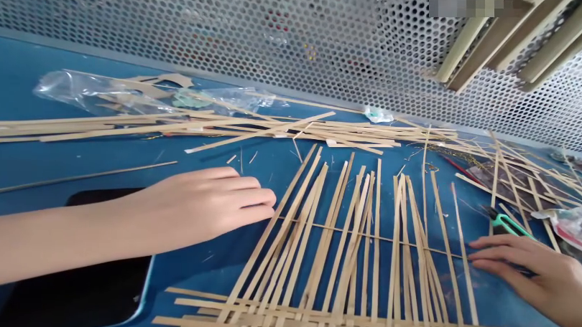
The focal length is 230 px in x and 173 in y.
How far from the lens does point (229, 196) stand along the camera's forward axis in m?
0.186

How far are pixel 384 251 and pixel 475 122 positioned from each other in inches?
16.89

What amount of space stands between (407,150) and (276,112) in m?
0.242

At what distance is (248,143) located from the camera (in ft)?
1.133

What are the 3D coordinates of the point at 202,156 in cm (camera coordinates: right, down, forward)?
(-10.4, -0.9, 32.0)

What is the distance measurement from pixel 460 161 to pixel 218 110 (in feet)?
1.346

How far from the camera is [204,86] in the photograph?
473mm

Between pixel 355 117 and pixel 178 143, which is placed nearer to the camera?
pixel 178 143

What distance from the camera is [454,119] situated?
0.426 m

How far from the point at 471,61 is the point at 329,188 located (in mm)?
345

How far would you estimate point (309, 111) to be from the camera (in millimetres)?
448

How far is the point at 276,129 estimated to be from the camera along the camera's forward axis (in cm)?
36.2

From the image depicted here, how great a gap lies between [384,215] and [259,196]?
0.149 m

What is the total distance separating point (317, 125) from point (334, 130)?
0.030 m

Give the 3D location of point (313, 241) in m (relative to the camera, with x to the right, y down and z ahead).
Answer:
(0.021, 0.104, 0.219)

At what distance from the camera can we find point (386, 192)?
0.914ft

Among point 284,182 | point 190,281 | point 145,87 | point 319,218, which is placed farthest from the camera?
point 145,87

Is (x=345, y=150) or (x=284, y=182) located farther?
(x=345, y=150)

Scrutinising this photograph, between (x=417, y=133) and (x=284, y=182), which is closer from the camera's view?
(x=284, y=182)

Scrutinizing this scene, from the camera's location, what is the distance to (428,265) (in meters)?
0.190

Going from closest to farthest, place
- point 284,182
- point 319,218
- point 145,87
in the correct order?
point 319,218
point 284,182
point 145,87

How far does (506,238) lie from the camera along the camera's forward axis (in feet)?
0.595

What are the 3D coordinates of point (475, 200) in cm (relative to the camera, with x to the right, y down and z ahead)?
(26.4, 6.9, 27.1)
